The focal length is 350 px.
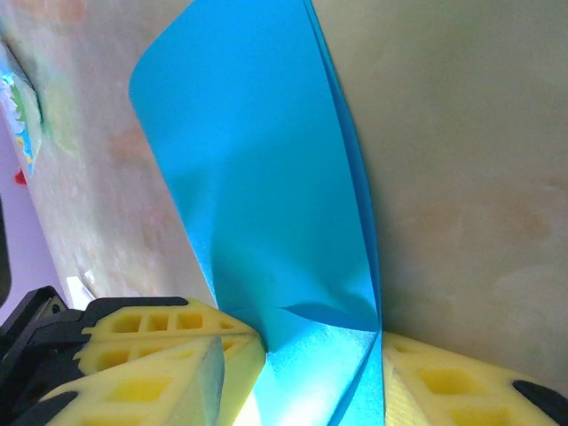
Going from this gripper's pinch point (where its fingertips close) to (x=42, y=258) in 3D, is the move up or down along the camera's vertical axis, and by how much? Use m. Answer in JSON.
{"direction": "down", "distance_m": 0.044}

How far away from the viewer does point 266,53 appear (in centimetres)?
9.4

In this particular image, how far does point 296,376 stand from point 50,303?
0.122 meters

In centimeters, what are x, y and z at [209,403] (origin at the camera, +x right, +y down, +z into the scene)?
(-1.8, 4.3, 7.9)

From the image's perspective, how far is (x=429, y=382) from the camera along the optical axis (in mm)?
72

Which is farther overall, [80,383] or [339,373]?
[339,373]

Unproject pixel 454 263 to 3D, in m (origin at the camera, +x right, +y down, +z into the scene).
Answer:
(0.037, 0.011, 0.075)

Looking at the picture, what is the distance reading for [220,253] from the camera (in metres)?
0.139

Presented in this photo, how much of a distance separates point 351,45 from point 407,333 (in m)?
0.072

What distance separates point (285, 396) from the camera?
0.134m

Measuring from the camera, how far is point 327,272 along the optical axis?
3.96 inches

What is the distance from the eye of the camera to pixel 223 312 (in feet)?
0.474

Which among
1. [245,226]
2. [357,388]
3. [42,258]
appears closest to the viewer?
[357,388]

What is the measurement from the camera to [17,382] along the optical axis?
0.368ft

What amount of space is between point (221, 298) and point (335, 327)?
0.205 feet

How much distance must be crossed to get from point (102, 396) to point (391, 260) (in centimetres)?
6.8

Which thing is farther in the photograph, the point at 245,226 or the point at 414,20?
the point at 245,226

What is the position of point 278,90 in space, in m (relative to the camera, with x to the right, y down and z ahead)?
(-0.002, -0.034, 0.095)

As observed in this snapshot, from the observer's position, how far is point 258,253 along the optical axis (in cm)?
12.1

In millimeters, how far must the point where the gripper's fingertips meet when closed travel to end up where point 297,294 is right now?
22

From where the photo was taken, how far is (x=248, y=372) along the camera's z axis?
0.423 ft

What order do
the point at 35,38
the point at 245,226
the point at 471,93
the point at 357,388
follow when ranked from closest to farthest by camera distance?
1. the point at 471,93
2. the point at 357,388
3. the point at 245,226
4. the point at 35,38

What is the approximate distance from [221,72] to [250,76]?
14 mm

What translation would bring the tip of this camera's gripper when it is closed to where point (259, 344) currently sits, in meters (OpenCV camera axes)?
(-0.012, 0.014, 0.041)

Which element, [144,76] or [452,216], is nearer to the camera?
[452,216]

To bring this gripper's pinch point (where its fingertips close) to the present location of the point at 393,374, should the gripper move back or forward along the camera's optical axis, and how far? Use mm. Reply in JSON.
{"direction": "back", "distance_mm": 24}

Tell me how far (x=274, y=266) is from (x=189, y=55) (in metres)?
0.078
